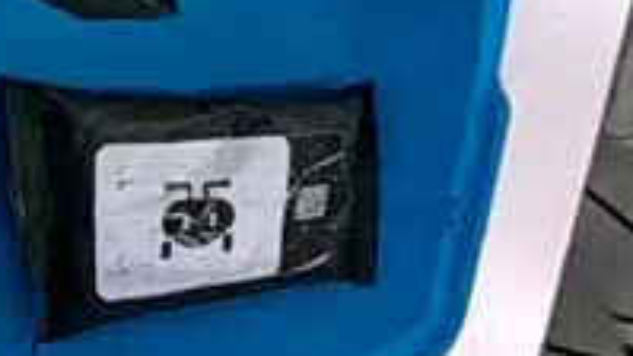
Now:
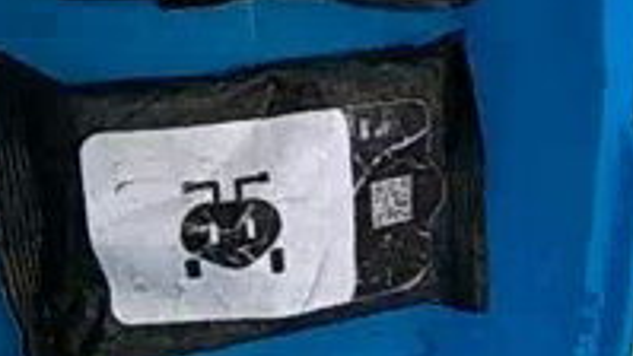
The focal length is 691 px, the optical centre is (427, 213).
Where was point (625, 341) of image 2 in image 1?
[477, 237]
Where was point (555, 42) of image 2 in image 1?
[445, 12]
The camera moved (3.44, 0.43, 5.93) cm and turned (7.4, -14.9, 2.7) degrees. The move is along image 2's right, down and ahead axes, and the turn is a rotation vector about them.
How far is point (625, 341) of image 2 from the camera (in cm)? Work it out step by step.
In image 1: (477, 237)
Lens distortion: small
With the camera's turn undone = (477, 237) rotated by (-7.4, 14.9, -2.7) degrees = (671, 325)
Disparity in x = 671 - 625 = 46 px
Pixels from centre = 671 - 427 = 244 px
Depth = (focal length * move right - pixels from centre * move ahead) / disparity = (691 * 3.44 - 244 * 5.93) / 46 = (2377.04 - 1446.92) / 46 = 930.12 / 46 = 20.2 cm
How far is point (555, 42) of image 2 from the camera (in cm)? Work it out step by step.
In image 1: (445, 12)
Lens distortion: small
With the camera's turn undone = (445, 12) rotated by (-7.4, 14.9, -2.7) degrees = (619, 95)
Disparity in x = 619 - 555 = 64 px
Pixels from centre = 619 - 427 = 192 px
Depth = (focal length * move right - pixels from centre * move ahead) / disparity = (691 * 3.44 - 192 * 5.93) / 64 = (2377.04 - 1138.56) / 64 = 1238.48 / 64 = 19.4 cm
